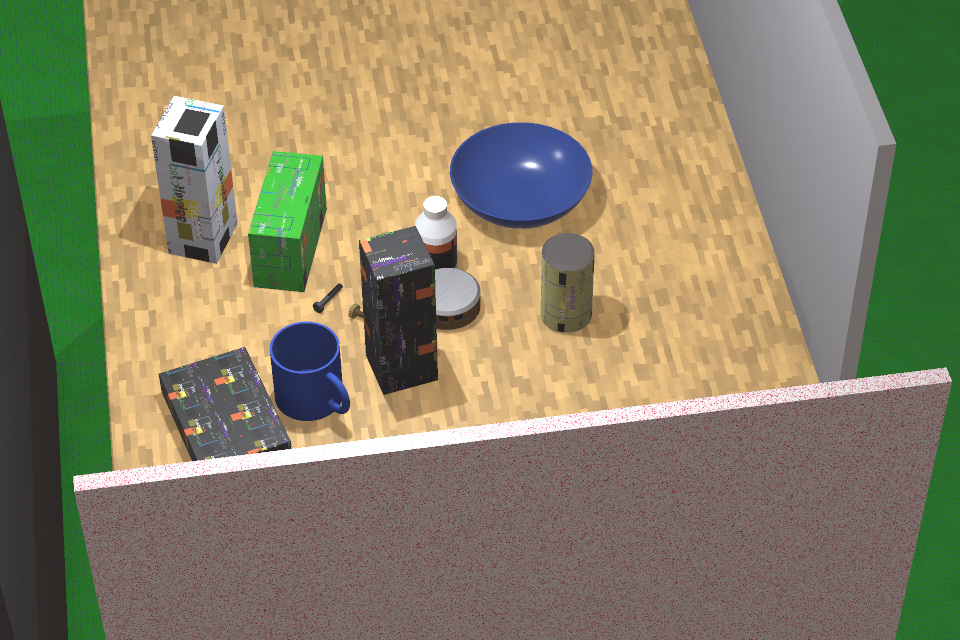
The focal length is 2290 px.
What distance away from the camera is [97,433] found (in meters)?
3.89

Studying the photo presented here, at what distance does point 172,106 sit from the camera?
290.3cm

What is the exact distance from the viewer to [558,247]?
9.370 feet

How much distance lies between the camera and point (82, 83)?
177.43 inches

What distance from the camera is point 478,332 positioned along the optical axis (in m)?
2.92

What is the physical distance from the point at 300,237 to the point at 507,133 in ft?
1.21

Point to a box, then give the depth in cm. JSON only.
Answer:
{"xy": [223, 407], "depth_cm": 279.3}

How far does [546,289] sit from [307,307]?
0.32 meters

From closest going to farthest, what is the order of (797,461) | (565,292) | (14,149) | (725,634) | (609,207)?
(797,461) < (725,634) < (565,292) < (609,207) < (14,149)

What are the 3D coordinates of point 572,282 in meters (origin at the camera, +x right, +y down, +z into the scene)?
(0.115, -0.047, 2.850)

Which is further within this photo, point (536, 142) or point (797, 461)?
point (536, 142)

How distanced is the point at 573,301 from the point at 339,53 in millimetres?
641

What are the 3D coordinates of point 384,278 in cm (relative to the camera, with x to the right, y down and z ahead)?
(-11.3, -4.9, 270.3)

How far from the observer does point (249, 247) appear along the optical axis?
2926 mm

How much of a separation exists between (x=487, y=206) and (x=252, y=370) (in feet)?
1.43

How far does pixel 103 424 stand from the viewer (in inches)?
153.81

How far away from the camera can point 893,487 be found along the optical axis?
2.51 m

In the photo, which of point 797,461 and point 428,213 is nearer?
point 797,461
